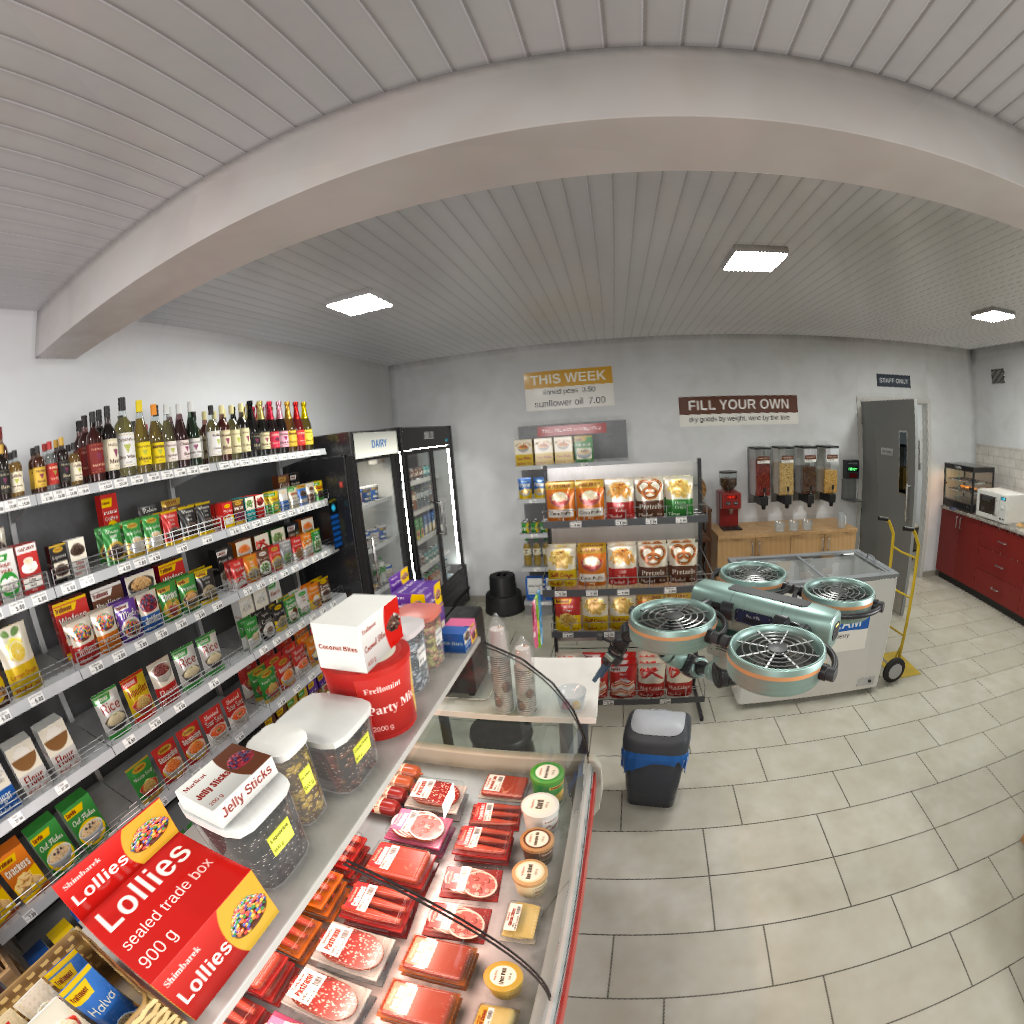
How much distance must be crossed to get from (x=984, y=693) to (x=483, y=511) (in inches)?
195.27

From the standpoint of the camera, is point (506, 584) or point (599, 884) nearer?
point (599, 884)

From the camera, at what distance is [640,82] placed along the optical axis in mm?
661

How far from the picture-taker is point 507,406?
4734mm

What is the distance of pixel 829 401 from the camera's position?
13.099 ft

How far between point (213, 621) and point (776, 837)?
319.4cm

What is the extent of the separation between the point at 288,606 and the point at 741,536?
373.7cm

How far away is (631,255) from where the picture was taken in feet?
6.860

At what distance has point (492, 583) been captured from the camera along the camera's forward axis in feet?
15.572

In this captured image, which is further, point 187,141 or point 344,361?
point 344,361

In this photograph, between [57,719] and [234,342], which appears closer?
[57,719]

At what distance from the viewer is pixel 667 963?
1.059m

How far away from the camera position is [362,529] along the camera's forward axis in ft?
9.748

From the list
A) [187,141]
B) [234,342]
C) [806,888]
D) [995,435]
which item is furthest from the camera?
[995,435]

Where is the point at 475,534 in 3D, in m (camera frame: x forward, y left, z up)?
(5.063, 0.398, -0.245)

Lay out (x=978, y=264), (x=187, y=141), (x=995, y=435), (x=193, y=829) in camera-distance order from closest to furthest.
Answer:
(x=187, y=141), (x=193, y=829), (x=978, y=264), (x=995, y=435)

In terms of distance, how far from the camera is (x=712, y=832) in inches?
66.54

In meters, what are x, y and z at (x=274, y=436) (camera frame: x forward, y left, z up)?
(2.406, 1.359, 0.432)

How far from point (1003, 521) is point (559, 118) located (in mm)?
5126

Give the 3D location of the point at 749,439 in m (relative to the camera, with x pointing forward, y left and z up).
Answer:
(4.269, -2.409, 0.735)

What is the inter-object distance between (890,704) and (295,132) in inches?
160.50

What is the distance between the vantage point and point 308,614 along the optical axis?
2642 mm

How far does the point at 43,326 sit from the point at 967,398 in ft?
25.694
